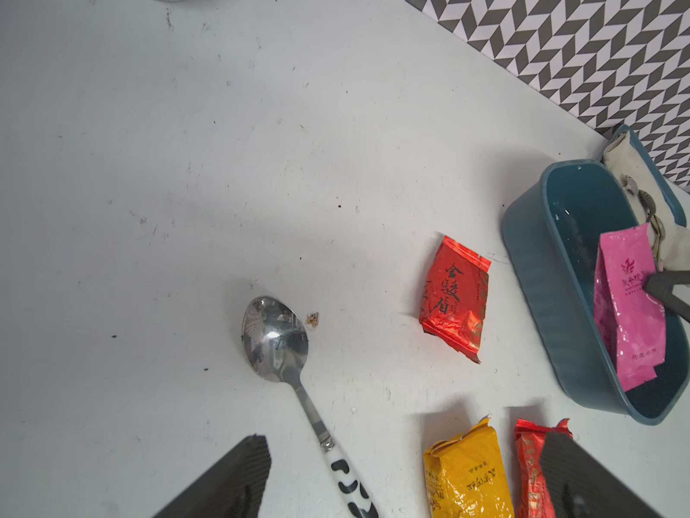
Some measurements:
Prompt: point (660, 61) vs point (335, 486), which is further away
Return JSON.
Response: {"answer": "point (660, 61)"}

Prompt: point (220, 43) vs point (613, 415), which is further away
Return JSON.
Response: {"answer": "point (613, 415)"}

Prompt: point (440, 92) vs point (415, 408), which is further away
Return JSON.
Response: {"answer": "point (440, 92)"}

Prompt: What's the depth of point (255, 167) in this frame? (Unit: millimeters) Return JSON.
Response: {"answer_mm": 223}

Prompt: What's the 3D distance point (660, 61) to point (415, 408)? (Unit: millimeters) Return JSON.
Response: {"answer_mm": 610}

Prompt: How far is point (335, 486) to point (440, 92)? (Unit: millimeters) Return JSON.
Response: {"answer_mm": 373}

